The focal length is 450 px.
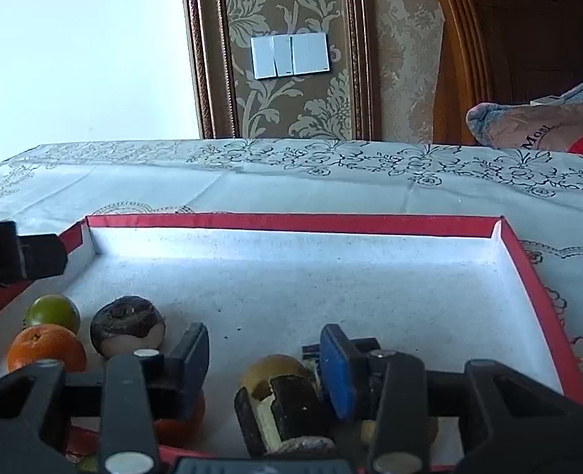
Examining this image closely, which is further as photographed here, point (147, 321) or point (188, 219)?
point (188, 219)

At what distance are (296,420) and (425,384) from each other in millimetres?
91

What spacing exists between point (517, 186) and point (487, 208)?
0.080 metres

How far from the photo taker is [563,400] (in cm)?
6.9

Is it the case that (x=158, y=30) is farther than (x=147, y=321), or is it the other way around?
(x=158, y=30)

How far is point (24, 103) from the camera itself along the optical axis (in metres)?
0.818

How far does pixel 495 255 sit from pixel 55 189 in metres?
0.501

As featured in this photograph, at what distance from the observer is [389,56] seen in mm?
1088

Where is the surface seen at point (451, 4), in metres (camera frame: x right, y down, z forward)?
(0.413, -0.583, 1.005)

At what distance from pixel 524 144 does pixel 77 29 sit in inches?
38.55

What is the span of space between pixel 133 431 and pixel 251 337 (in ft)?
0.631

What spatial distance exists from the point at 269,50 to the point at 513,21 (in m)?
0.739

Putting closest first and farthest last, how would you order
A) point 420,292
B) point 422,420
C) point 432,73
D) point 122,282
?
point 422,420, point 420,292, point 122,282, point 432,73

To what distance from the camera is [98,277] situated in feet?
1.054

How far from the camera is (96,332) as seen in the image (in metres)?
0.233

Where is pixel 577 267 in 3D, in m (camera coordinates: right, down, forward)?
(0.207, 0.023, 0.283)

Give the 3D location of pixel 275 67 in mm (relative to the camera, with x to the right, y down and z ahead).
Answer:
(-32, -361, 932)

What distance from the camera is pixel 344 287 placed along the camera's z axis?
289 mm

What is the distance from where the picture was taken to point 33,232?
40.9cm

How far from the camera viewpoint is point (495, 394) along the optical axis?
74 millimetres

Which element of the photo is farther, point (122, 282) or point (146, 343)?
point (122, 282)

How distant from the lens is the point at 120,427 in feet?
0.211

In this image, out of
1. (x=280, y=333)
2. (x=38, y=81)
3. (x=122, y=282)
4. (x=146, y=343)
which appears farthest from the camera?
(x=38, y=81)
